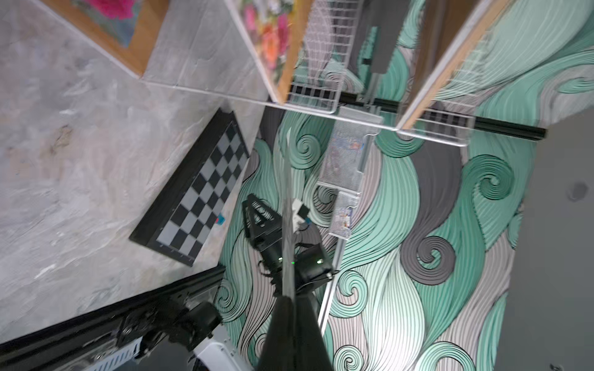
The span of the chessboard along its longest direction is 353 millimetres.
